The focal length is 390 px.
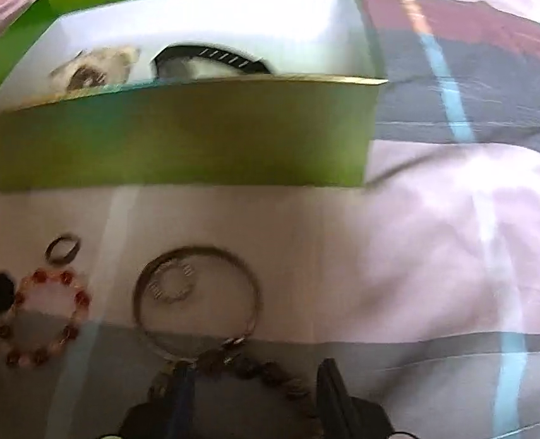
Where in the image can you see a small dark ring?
(64, 249)

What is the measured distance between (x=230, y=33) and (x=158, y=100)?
0.191 meters

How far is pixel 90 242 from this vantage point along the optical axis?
0.200m

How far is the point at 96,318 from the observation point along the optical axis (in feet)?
0.572

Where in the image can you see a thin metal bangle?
(198,298)

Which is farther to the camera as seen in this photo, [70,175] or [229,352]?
[70,175]

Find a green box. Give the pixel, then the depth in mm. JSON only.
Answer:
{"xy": [163, 140], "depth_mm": 190}

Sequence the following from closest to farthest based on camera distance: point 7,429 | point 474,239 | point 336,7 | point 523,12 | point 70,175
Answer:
point 7,429
point 474,239
point 70,175
point 336,7
point 523,12

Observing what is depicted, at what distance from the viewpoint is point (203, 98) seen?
16.7 cm

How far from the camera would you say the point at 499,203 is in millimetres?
203

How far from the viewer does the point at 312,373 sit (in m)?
0.156

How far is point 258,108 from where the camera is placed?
17.1cm

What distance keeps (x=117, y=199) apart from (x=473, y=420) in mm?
219

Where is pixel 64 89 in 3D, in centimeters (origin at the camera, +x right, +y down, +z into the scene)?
(-14.6, -9.9, 24.4)

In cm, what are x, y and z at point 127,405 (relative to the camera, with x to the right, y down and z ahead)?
(-6.3, 8.0, 14.9)

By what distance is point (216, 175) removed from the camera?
21.0 cm

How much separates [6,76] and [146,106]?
0.631ft

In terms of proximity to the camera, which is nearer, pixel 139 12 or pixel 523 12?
pixel 139 12

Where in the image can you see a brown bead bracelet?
(258,412)

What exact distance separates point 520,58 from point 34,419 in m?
0.471

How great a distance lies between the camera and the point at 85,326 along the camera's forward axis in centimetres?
17.2
